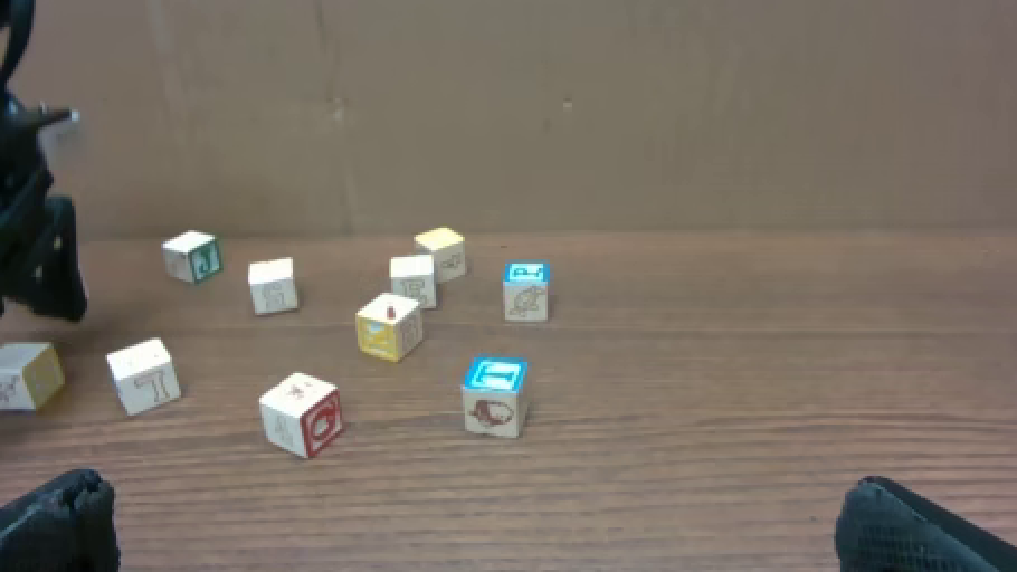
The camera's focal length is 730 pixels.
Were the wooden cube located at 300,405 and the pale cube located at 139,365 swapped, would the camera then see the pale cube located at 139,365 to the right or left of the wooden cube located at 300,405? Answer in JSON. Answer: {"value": "right"}
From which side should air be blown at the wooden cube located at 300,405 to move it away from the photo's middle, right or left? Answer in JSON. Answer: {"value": "right"}
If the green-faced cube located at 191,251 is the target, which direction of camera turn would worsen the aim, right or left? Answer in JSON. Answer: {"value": "right"}
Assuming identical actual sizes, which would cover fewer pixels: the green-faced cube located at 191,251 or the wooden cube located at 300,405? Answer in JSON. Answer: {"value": "the green-faced cube"}
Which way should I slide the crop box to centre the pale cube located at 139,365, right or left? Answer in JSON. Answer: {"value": "left"}
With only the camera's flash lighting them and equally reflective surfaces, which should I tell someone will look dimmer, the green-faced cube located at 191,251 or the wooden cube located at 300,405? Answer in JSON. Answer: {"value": "the green-faced cube"}
